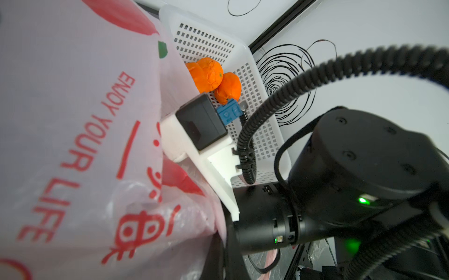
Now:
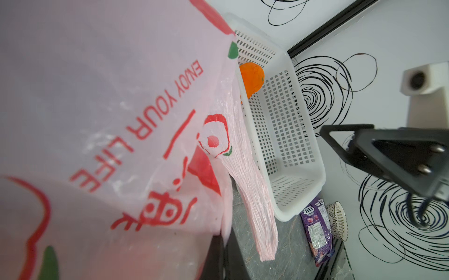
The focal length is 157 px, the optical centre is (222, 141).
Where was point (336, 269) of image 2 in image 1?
[313, 247]
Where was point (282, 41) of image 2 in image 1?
[247, 31]
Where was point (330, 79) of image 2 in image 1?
[296, 67]
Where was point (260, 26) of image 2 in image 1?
[220, 17]
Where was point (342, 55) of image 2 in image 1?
[304, 43]
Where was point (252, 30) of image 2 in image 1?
[202, 24]
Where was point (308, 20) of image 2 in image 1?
[269, 9]
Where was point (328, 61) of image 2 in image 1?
[293, 49]
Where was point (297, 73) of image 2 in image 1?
[265, 64]
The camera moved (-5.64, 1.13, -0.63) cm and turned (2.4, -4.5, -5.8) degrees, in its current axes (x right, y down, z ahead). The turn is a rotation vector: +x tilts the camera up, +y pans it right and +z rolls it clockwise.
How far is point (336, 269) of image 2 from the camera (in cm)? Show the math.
In image 1: (313, 247)
Lens distortion: small, but non-square pixels can throw off triangulation
Depth ≈ 53.1 cm
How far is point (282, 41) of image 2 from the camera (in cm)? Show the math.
In image 1: (247, 31)
Lens distortion: small, but non-square pixels can throw off triangulation
Depth ≈ 62.0 cm
